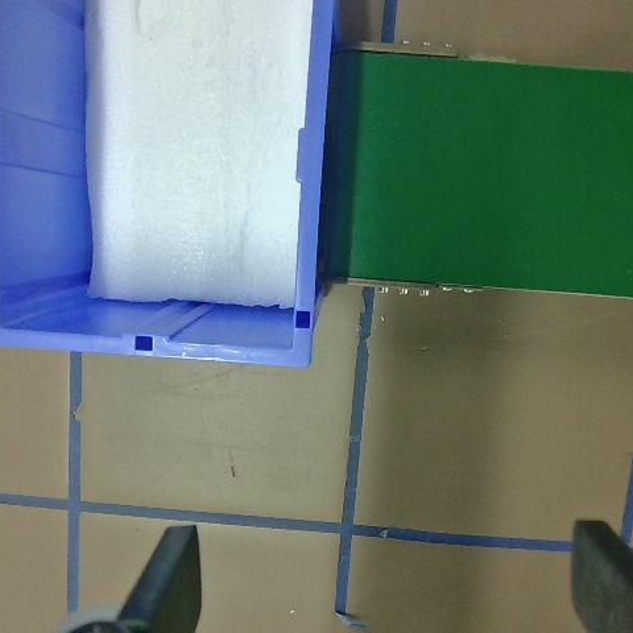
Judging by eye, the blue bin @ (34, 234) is 40.0cm from the camera.
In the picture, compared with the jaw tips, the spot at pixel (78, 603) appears lower.
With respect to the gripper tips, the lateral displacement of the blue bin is 21.0cm left.
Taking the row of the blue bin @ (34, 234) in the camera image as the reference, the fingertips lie below it.
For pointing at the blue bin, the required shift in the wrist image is up.
